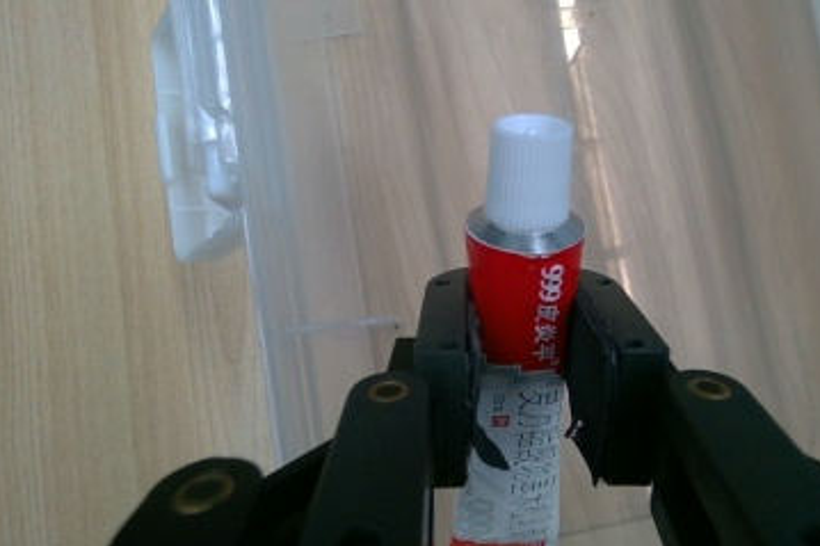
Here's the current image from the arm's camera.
<question>Planning a pinch grasp on the white cap at pixel (533, 138): how wide is it in inches?</question>
<answer>Around 0.5 in</answer>
<question>From the image, estimate how long the white cap at pixel (533, 138) really is. Report lengths in inches.</question>
<answer>Around 0.8 in</answer>
